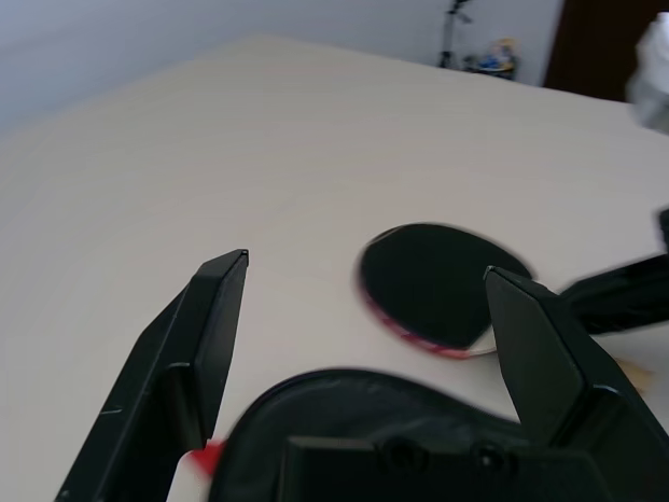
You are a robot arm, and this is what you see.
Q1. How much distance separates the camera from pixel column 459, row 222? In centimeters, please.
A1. 42.9 centimeters.

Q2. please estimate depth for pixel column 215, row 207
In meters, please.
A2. 0.471 meters.

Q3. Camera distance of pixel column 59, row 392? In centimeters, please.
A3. 30.9 centimeters.

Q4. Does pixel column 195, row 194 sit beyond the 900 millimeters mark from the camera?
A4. No.

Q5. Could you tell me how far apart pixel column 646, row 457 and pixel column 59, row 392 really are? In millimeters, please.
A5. 355 millimeters.

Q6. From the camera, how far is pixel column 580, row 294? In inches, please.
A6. 10.1 inches.

